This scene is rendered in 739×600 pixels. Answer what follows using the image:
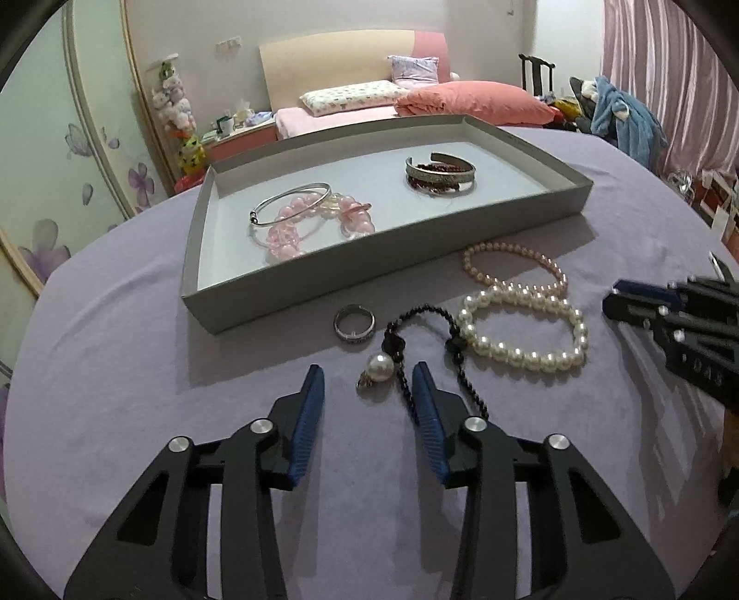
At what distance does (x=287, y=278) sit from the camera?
13.9cm

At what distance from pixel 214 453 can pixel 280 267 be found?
9.0 centimetres

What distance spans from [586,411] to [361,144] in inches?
12.68

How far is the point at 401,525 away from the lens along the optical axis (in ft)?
0.280

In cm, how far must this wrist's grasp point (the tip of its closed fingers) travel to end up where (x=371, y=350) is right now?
1.3

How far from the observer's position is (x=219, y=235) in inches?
8.36

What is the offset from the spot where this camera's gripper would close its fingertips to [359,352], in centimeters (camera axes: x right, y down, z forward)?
(-0.4, -0.9, 0.7)

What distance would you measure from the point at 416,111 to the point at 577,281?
1.374 m

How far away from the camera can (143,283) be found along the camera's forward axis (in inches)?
7.30

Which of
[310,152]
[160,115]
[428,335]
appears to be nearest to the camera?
[428,335]

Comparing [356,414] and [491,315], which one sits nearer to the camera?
[356,414]

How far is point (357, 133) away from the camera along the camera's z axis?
0.937 ft

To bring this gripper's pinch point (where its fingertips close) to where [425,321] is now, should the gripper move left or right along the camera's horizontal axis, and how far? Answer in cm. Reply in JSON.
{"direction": "right", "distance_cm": 3.0}

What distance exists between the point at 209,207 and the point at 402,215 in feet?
0.562

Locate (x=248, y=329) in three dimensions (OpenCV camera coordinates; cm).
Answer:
(-6.8, 1.7, 15.0)

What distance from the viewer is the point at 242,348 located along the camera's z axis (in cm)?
14.3

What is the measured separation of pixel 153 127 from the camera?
1.276m

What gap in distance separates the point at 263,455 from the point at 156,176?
212.5 centimetres

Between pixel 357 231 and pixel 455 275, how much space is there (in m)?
0.069

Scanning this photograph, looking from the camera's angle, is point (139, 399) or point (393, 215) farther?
point (393, 215)

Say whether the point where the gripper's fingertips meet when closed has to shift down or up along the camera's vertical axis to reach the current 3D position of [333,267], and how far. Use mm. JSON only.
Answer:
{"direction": "up", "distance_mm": 51}

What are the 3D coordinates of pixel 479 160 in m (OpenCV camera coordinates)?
(0.123, -0.155, 0.274)

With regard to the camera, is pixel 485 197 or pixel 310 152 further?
pixel 310 152

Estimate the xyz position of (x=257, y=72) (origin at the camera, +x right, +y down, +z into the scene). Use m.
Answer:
(-0.773, -1.588, 1.402)

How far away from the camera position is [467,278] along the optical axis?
0.538 ft

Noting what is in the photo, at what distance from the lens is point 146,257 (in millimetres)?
210

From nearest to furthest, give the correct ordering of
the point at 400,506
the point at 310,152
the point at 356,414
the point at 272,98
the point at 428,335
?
the point at 400,506
the point at 356,414
the point at 428,335
the point at 310,152
the point at 272,98
